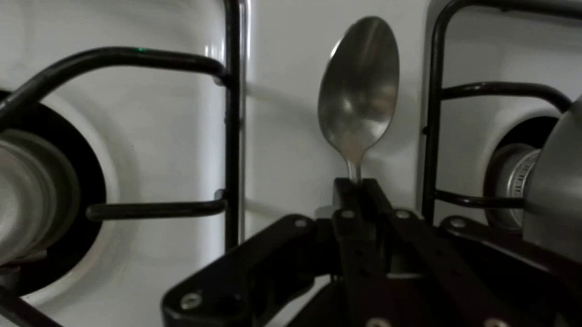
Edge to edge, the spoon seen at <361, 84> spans 4 cm.
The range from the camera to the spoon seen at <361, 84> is 16 cm.
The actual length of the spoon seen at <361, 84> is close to 6 cm.
